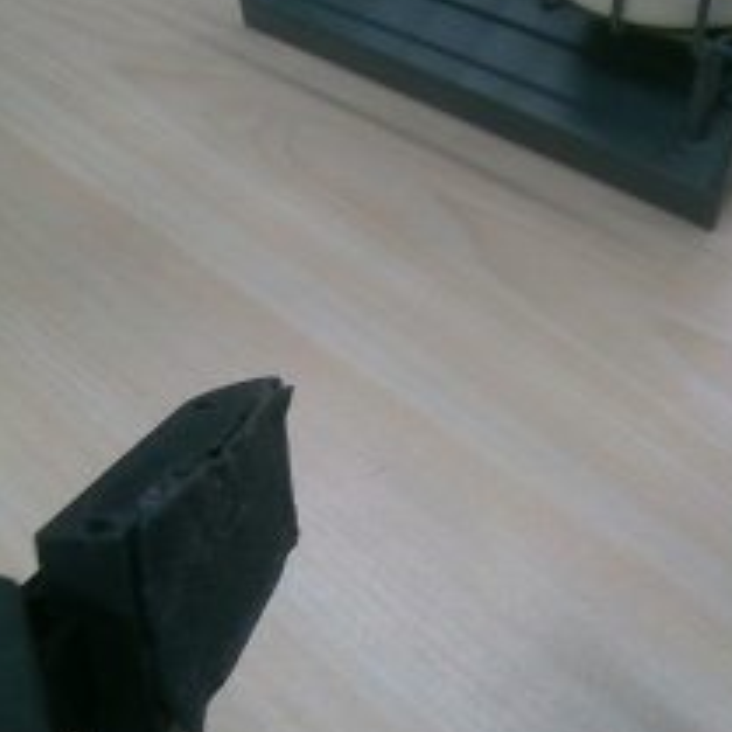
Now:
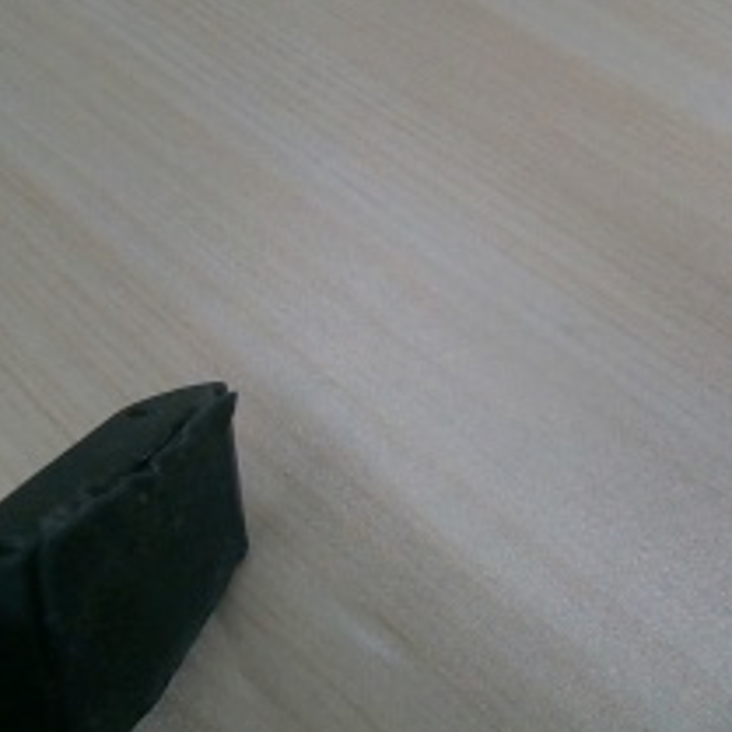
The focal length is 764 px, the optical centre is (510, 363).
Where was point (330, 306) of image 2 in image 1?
[275, 715]
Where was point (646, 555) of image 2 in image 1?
out of view
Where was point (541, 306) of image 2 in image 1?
[457, 717]
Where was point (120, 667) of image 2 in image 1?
on the gripper
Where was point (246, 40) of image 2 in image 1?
hidden
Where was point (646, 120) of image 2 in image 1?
[555, 529]
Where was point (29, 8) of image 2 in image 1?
[49, 409]
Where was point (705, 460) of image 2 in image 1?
out of view
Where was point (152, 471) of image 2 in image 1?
on the gripper
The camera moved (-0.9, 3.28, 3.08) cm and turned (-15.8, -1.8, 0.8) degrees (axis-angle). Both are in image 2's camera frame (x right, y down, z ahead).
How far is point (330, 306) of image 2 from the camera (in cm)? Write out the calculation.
Match in image 1: (275, 715)
Lens distortion: small
Corrected for the turn = (275, 715) rotated by (15.8, 1.8, -0.8) degrees = (322, 484)
Disparity in y = 484 − 306 = 178 px
Pixels from centre = 484 − 363 = 121 px
Depth = (focal length × move down − pixels from centre × move ahead) / disparity = (764 × 3.28 − 121 × 3.08) / 178 = (2505.92 − 372.68) / 178 = 2133.24 / 178 = 12.0 cm
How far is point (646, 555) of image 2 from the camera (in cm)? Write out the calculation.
Match in image 1: out of view, so can't triangulate
Estimated depth ≈ 10.0 cm
